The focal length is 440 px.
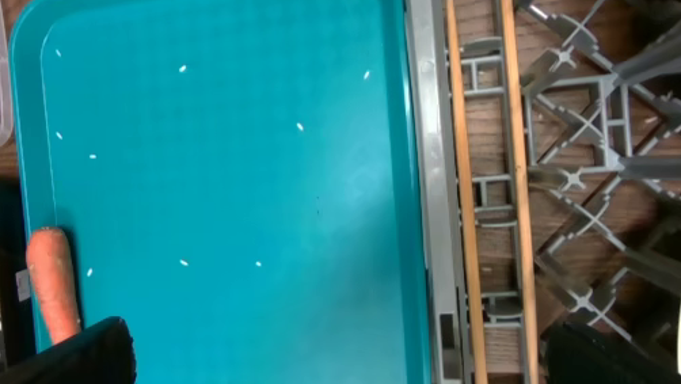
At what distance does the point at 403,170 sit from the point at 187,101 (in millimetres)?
163

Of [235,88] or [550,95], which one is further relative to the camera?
[235,88]

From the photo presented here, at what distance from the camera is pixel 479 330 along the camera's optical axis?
0.263m

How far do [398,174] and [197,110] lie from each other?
0.497 ft

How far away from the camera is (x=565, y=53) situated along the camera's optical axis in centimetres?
18.3

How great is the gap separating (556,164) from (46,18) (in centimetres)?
38.1

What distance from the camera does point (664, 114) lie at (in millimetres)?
246

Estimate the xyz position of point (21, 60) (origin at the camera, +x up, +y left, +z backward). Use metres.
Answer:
(0.101, 0.245, -0.334)

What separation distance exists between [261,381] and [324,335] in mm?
60

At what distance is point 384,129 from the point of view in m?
0.290

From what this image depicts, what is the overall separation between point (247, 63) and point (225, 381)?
0.758 feet

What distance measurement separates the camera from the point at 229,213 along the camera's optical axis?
1.036 ft

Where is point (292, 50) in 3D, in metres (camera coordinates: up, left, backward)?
(0.097, 0.033, -0.300)

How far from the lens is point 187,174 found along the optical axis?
1.053ft

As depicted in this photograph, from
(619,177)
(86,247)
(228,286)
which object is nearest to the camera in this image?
(619,177)

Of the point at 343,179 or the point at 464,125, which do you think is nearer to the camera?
the point at 464,125

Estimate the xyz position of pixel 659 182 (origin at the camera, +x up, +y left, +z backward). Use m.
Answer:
(0.006, -0.183, -0.249)

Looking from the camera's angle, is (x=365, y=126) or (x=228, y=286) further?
(x=228, y=286)

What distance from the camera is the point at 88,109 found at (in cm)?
33.6

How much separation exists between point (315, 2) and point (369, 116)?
86 mm

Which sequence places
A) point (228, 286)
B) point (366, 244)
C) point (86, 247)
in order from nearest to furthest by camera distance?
1. point (366, 244)
2. point (228, 286)
3. point (86, 247)

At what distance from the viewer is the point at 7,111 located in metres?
0.349

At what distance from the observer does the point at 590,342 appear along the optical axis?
0.269 feet
